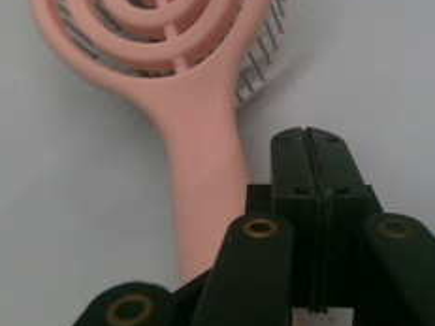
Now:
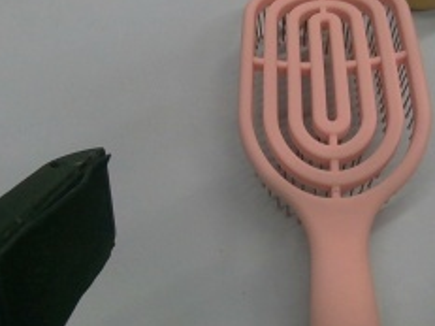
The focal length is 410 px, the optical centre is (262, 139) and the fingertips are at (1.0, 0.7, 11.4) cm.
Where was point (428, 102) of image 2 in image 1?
out of view
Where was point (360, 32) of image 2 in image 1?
out of view
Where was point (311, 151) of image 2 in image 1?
[137, 24]
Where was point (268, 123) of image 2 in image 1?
[73, 7]
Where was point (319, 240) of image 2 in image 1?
[167, 129]
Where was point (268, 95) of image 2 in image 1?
out of view
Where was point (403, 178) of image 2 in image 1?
[256, 17]
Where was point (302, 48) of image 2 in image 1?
out of view
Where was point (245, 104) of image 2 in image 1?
out of view
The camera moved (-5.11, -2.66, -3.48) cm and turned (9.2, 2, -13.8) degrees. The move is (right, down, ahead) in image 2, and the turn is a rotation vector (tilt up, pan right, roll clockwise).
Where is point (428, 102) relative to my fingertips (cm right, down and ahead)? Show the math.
Same point in image 1: out of view, so can't triangulate
Estimated depth ≈ 15.3 cm
Right of the camera = (x − centre x) × depth ÷ focal length = (428 − 262) × 15.3 ÷ 410 = 6.2 cm
Down from the camera = (y − centre y) × depth ÷ focal length = (102 − 139) × 15.3 ÷ 410 = -1.4 cm
From the fingertips = (right, down, depth) − fingertips = (6.2, -1.4, 15.3) − (1.0, 0.7, 11.4) = (5.2, -2.1, 3.9) cm
If I closed now, would that point be between the fingertips? no
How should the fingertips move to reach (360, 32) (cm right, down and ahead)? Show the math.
Same point in image 1: out of view, so can't triangulate
Estimated depth ≈ 17.3 cm
Right of the camera = (x − centre x) × depth ÷ focal length = (360 − 262) × 17.3 ÷ 410 = 4.1 cm
Down from the camera = (y − centre y) × depth ÷ focal length = (32 − 139) × 17.3 ÷ 410 = -4.5 cm
From the fingertips = (right, down, depth) − fingertips = (4.1, -4.5, 17.3) − (1.0, 0.7, 11.4) = (3.1, -5.2, 5.9) cm
If I closed now, would that point be between the fingertips? no
